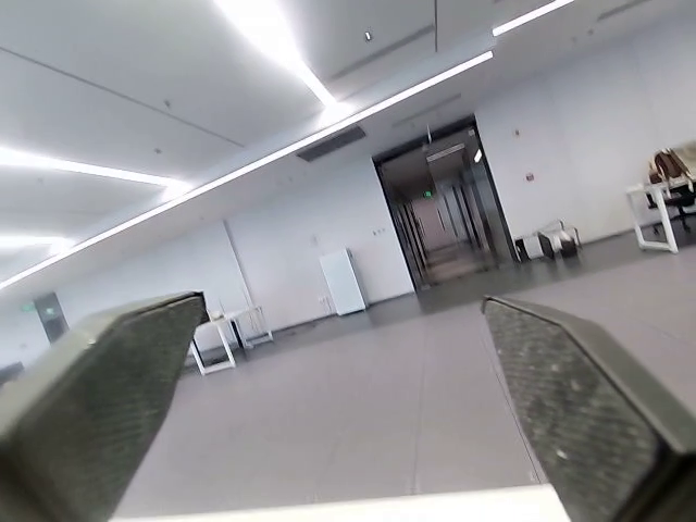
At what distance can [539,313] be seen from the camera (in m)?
0.07

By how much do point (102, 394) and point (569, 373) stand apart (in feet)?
0.29

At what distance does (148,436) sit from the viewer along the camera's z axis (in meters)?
0.08

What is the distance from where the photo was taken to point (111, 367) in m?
0.07

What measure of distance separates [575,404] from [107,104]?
3.11m

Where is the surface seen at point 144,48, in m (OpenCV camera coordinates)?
(-1.228, -1.408, 1.991)

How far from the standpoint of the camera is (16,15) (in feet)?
4.88

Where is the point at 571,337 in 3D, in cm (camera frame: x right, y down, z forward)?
(4.2, 1.1, 6.2)

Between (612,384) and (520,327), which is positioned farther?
(520,327)

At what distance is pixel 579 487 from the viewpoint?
0.06m

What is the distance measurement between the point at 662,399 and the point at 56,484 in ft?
0.32

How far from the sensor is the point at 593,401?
5.7 centimetres

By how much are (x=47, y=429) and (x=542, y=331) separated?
0.307ft

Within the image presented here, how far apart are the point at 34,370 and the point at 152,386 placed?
0.072 ft

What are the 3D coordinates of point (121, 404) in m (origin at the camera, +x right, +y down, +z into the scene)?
(-0.046, 0.026, 0.068)

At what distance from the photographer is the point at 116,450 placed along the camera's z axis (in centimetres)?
6.7

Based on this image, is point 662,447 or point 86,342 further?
point 86,342

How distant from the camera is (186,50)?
2126mm

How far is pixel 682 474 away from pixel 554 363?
0.084 feet

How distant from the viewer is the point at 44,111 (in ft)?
7.06
